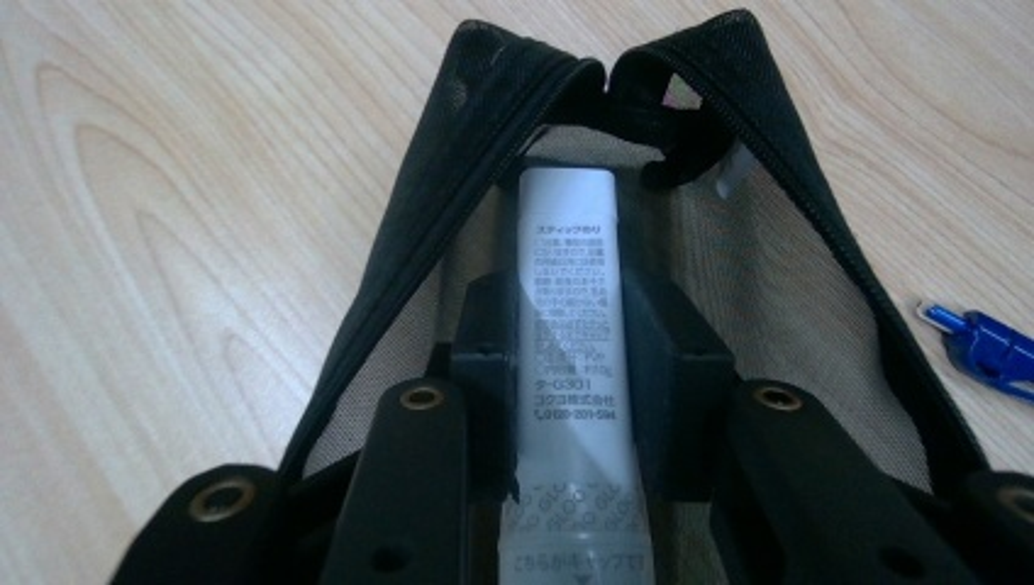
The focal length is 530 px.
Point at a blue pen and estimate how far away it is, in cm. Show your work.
Location: (988, 347)
Edge pixels: (966, 374), (994, 319)
Apparent size = sqrt((994 - 966)**2 + (374 - 319)**2) = 62 px
Actual size ~ 1.6 cm
Distance from the camera = focal length * actual size / apparent size = 530 * 1.6 / 62 = 13.7 cm
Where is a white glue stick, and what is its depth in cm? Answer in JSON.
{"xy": [576, 530], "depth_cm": 8.2}
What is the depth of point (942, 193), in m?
0.159
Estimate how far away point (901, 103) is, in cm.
16.6
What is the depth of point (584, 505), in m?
0.083
